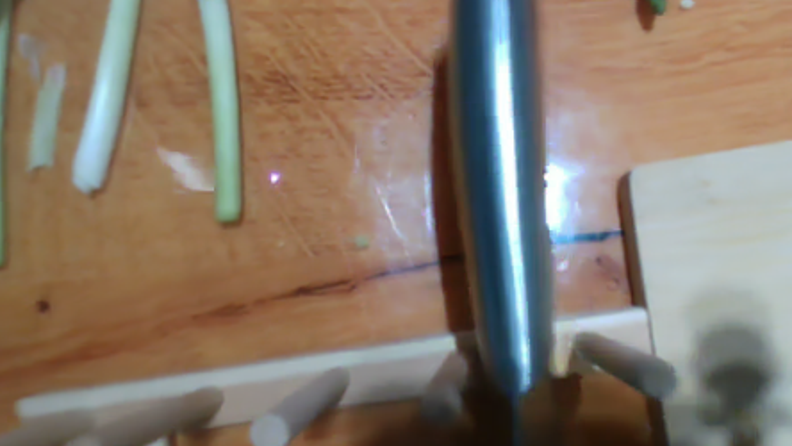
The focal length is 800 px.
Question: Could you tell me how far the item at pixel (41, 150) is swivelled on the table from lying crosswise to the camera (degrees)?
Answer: 80°

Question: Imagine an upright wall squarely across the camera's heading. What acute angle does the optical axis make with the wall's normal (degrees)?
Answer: 85°

